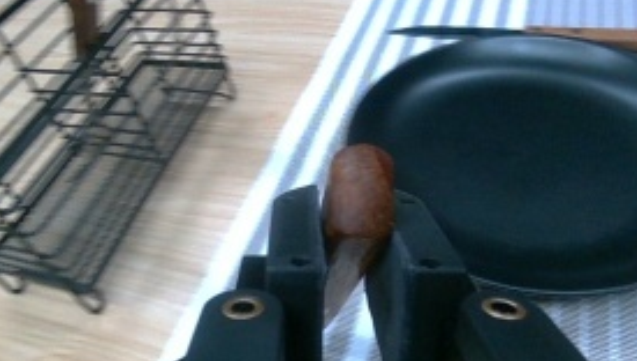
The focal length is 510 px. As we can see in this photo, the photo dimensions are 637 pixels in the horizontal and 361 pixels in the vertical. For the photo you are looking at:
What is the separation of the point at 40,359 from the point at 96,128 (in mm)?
201

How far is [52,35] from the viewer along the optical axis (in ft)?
1.777

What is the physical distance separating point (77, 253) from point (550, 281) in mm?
279

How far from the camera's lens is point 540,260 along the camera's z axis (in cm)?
26.0

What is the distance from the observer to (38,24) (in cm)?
56.5

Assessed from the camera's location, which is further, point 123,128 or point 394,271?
point 123,128

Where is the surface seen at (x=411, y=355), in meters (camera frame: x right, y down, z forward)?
(0.015, 0.028, 0.079)

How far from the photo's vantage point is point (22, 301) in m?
0.301

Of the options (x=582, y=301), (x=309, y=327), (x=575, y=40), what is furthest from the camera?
(x=575, y=40)

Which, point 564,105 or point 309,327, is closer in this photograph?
point 309,327

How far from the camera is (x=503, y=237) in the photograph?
27.9 cm

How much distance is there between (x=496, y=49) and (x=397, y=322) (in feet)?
1.083

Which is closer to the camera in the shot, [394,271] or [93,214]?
[394,271]

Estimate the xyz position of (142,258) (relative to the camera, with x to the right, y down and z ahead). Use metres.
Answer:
(-0.112, 0.049, 0.312)

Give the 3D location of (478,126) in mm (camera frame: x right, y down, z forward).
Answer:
(105, -35, 339)

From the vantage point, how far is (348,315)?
26.5 cm

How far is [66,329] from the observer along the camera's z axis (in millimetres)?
283

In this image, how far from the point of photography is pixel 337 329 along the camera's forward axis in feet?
0.856

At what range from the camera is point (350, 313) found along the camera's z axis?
26.6cm

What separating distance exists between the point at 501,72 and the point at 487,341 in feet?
1.100

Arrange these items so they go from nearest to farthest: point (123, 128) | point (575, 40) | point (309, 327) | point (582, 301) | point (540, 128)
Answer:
1. point (309, 327)
2. point (582, 301)
3. point (540, 128)
4. point (575, 40)
5. point (123, 128)
